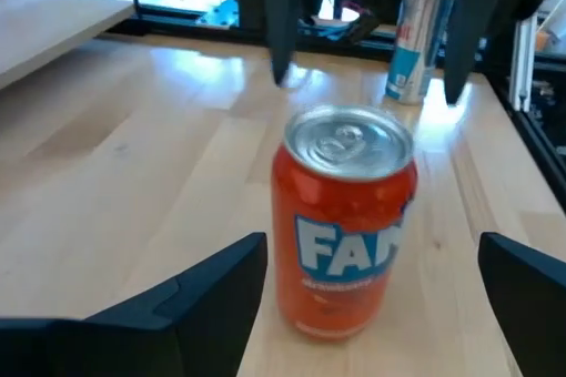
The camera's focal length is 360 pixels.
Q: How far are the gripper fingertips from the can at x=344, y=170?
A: ~3.1 centimeters
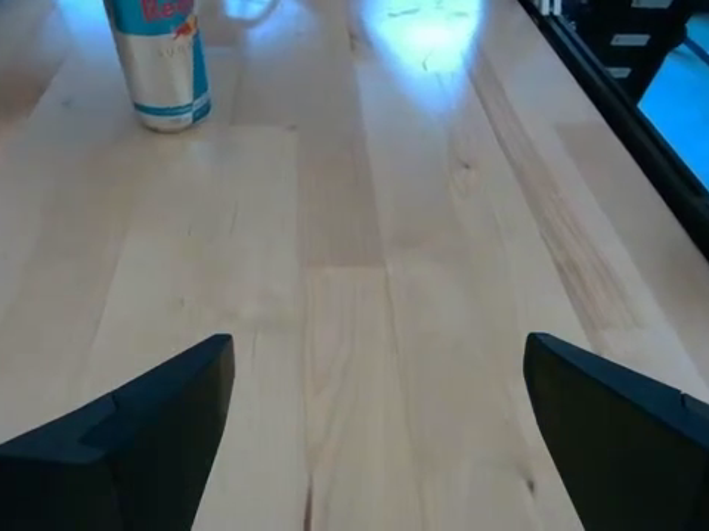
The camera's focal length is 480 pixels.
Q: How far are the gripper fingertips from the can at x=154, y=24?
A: ~25.6 centimeters
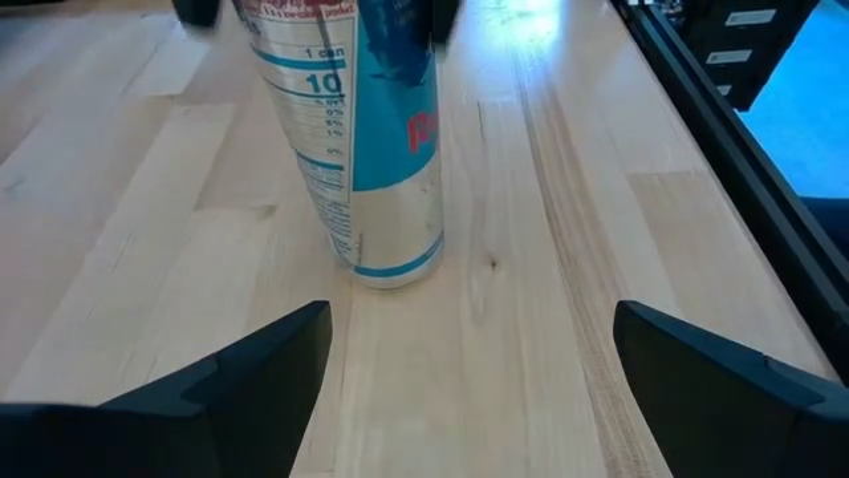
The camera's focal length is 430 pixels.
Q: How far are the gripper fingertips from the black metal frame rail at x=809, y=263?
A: ~17.1 centimeters
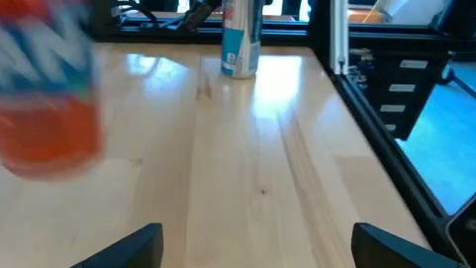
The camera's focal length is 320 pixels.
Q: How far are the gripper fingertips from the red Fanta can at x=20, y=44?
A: ~11.7 centimeters
